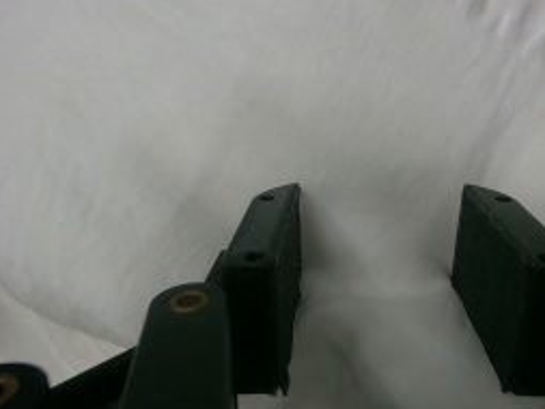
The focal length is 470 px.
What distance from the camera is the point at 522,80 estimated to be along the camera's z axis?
13.6 centimetres

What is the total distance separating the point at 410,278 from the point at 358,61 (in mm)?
73

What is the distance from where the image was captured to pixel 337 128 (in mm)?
140

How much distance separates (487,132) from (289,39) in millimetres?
73

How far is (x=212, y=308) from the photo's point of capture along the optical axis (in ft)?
0.231

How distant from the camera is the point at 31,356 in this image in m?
0.143

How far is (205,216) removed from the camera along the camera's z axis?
0.140m

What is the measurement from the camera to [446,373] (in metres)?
0.098

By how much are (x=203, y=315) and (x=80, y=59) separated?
0.441ft

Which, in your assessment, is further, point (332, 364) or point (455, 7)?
point (455, 7)

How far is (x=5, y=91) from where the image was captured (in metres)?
0.170

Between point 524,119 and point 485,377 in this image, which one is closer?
point 485,377

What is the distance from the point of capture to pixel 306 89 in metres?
0.148

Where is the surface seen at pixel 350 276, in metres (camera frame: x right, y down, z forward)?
(0.021, 0.019, 0.125)

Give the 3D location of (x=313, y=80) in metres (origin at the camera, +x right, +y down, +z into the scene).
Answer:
(0.013, -0.040, 0.149)

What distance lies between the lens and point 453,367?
98 millimetres

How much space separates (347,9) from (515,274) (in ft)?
0.390

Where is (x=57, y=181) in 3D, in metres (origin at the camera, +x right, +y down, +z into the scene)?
(-0.063, -0.007, 0.148)

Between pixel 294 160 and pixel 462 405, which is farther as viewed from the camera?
pixel 294 160

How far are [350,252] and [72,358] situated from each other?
8.4 centimetres

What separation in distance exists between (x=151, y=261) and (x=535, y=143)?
114 mm
